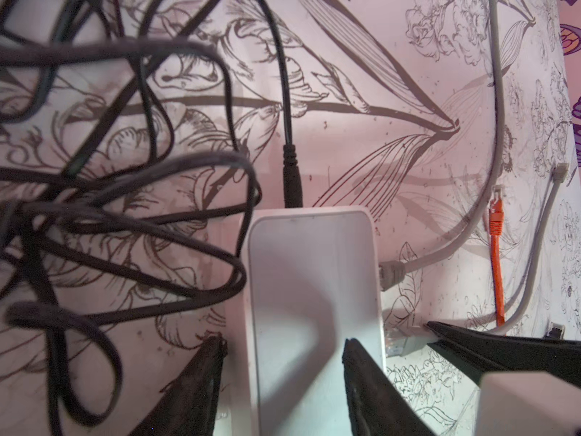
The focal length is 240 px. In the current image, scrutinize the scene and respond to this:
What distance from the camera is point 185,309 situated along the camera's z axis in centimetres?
9.2

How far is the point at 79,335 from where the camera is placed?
2.95 inches

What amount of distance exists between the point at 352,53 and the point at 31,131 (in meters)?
0.158

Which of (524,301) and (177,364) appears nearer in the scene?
(177,364)

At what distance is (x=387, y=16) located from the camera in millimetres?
173

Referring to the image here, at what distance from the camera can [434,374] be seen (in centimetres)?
18.1

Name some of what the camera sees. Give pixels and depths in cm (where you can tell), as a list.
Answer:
- black power lead (292, 177): 11.9 cm
- counter (419, 95): 19.0 cm
- orange cable (496, 234)

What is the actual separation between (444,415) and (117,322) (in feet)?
0.733

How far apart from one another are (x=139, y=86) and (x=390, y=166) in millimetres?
145

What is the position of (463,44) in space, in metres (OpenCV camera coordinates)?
(0.165, -0.155, 0.237)

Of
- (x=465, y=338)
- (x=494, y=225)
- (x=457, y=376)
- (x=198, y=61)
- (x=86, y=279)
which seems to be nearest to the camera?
(x=86, y=279)

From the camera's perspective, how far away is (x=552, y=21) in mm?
432

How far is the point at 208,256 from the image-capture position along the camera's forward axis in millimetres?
97

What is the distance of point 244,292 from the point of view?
0.085 m

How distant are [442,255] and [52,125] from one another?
23.4 cm

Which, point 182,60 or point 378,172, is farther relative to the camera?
point 378,172

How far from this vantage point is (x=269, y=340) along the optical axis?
0.088m

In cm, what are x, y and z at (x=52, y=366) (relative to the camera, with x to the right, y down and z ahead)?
(-7.1, 4.1, 7.1)
